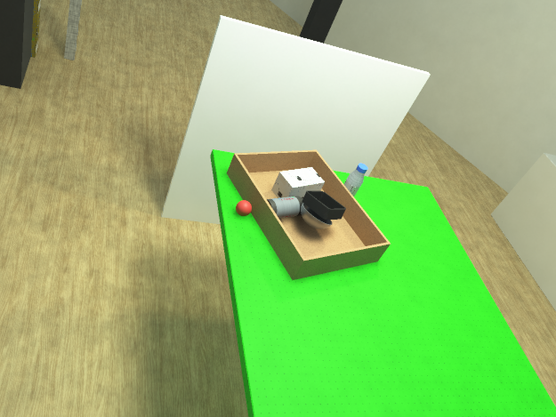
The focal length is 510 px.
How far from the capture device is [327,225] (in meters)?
1.371

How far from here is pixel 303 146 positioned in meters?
2.069

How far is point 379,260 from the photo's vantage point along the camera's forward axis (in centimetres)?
145.3

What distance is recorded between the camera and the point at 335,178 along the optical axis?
1544 mm

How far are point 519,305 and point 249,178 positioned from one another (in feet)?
6.274

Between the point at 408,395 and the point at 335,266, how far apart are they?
1.164 ft

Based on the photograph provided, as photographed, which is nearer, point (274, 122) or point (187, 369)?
point (187, 369)

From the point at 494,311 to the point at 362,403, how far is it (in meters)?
0.591

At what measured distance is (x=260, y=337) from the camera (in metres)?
1.116

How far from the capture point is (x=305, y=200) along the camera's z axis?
1405mm

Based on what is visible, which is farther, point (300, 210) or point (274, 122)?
point (274, 122)

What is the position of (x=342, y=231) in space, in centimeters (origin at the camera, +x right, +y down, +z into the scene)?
(18.4, 6.6, 148.1)

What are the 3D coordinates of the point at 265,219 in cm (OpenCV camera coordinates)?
(-3.3, 2.8, 134.6)

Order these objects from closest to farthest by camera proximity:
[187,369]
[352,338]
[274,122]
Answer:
[352,338]
[187,369]
[274,122]

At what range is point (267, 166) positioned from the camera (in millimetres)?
1548

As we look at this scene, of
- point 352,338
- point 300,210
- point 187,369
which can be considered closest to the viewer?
point 352,338

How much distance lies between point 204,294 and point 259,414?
1.027 meters

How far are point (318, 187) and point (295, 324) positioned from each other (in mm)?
469

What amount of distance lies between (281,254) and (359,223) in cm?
29.7

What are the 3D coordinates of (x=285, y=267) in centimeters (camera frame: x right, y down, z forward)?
(1.8, 14.8, 129.4)

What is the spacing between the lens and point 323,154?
6.949ft

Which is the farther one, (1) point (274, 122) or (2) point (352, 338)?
(1) point (274, 122)

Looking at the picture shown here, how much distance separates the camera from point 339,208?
4.645 ft
